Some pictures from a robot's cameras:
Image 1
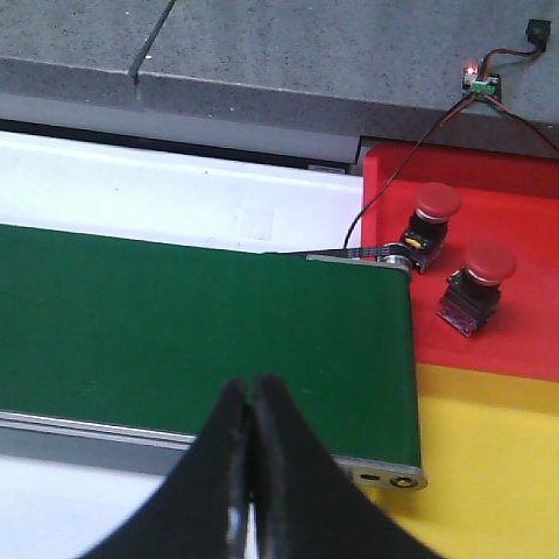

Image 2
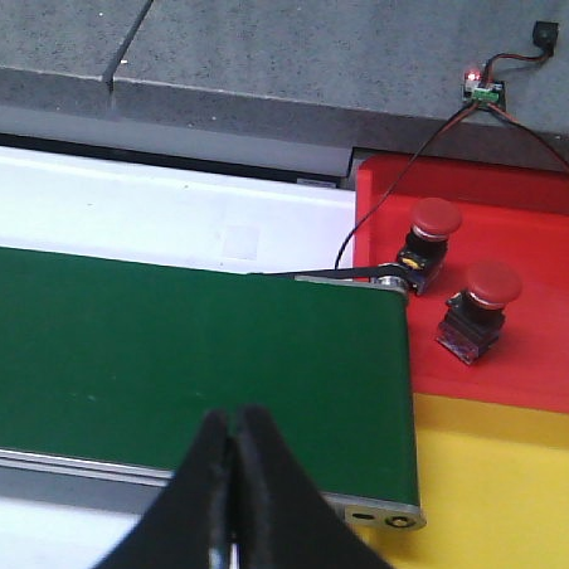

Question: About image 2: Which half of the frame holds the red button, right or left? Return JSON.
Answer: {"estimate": "right"}

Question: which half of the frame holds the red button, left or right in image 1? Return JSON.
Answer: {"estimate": "right"}

